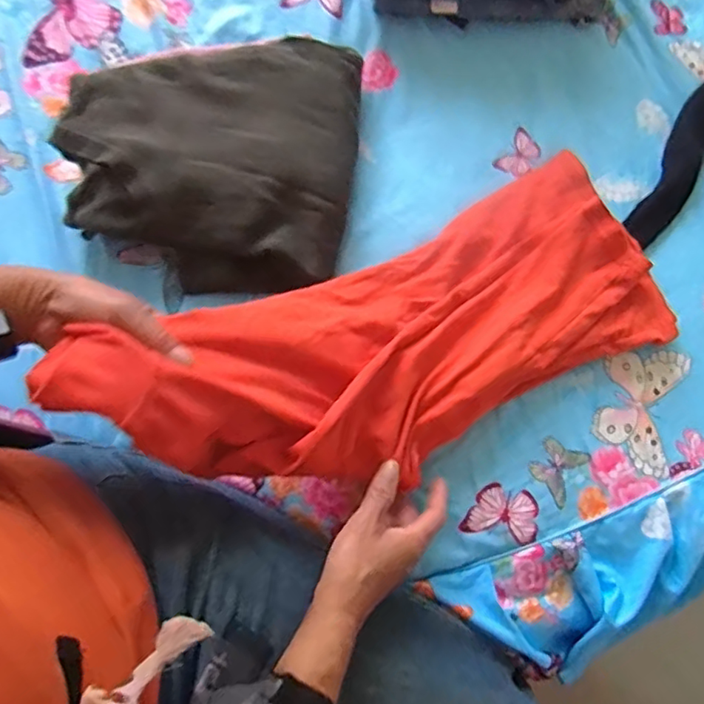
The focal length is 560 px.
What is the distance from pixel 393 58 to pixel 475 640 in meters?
0.62

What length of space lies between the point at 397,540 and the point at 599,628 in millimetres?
238

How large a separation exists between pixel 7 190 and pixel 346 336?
0.41 m

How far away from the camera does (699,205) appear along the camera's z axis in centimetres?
60.0

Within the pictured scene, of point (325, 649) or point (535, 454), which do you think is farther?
point (535, 454)

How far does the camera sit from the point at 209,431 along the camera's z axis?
1.338ft

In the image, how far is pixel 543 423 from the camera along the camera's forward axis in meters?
0.55

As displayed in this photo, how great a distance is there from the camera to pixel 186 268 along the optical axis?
53.8 centimetres

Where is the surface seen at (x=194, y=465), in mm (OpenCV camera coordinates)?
(-118, 85, 421)

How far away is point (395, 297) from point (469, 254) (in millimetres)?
90

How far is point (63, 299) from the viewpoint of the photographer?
1.296 ft

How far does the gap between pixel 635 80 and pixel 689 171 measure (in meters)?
0.13

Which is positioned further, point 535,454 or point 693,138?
point 693,138

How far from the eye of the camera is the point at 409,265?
1.825 ft

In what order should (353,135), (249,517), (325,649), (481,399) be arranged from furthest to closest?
(353,135) → (481,399) → (249,517) → (325,649)

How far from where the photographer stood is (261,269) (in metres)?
0.55

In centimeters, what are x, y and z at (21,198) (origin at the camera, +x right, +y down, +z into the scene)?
(-35.2, -16.3, 59.7)

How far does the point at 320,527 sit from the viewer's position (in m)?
0.52

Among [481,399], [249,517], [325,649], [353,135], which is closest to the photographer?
[325,649]

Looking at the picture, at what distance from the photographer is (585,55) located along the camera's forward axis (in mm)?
655

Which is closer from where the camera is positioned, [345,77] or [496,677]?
[496,677]

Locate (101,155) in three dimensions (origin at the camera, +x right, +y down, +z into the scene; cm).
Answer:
(-23.8, -18.7, 53.4)

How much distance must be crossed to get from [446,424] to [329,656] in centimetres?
21.3
